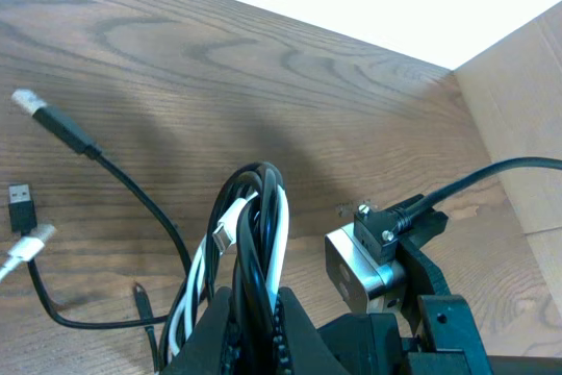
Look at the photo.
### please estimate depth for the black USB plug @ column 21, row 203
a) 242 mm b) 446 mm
a

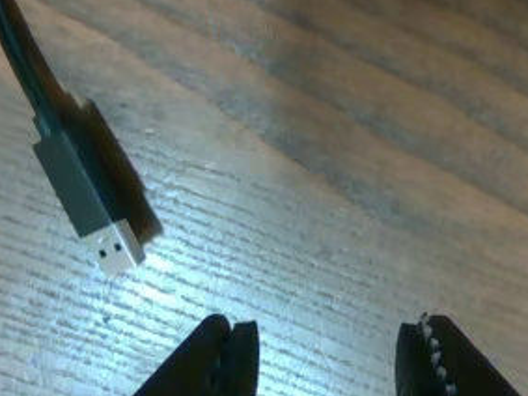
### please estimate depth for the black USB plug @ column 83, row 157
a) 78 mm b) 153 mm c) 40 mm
b

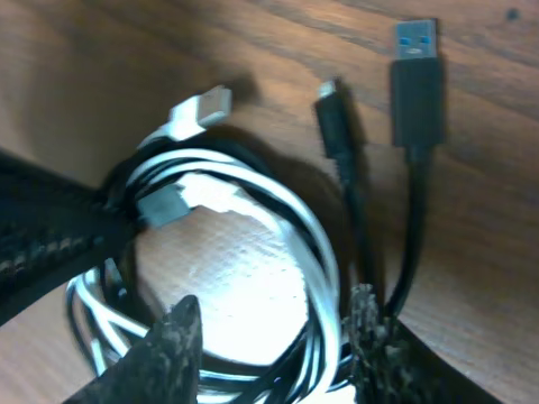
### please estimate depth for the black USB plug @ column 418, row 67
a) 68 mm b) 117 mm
b

